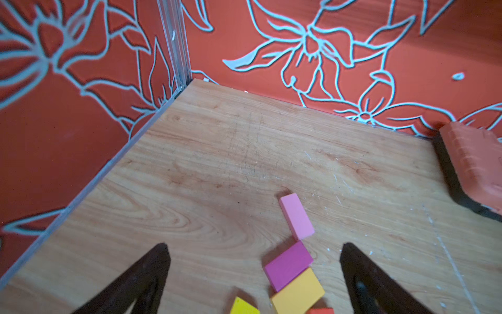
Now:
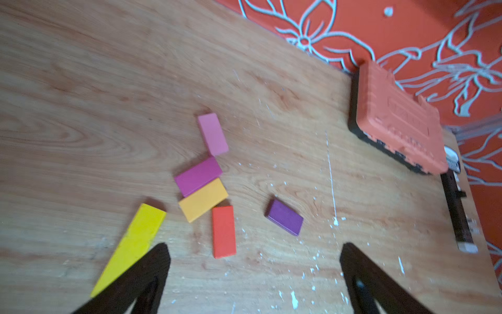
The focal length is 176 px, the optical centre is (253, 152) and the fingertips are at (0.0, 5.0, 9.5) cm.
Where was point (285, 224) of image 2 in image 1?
out of view
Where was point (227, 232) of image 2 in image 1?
out of view
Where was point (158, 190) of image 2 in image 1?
[248, 280]
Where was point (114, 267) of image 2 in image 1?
out of view
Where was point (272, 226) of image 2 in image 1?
out of view
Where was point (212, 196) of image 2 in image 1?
[306, 293]
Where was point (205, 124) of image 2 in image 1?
[287, 205]
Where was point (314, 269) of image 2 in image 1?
out of view
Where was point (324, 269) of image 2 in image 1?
out of view
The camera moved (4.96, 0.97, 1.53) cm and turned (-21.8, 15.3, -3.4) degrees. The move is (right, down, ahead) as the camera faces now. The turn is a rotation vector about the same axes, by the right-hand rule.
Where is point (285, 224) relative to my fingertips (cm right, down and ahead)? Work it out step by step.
Same point in image 1: out of view, so can't triangulate
Depth ≈ 27.1 cm
Right of the camera ≈ 4.9 cm
Down from the camera ≈ 10.3 cm
From the fingertips = (right, down, depth) - fingertips = (4.9, 10.3, 27.1) - (0.0, 5.0, 9.5) = (4.9, 5.3, 17.6) cm
Between the fingers? no
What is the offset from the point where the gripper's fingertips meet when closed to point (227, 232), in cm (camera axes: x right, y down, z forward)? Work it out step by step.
Same point in image 1: out of view, so can't triangulate
Depth ≈ 23.6 cm
Right of the camera ≈ -3.5 cm
Down from the camera ≈ 10.0 cm
From the fingertips = (right, down, depth) - fingertips = (-3.5, 10.0, 23.6) - (0.0, 5.0, 9.5) = (-3.5, 5.0, 14.1) cm
Between the fingers? no
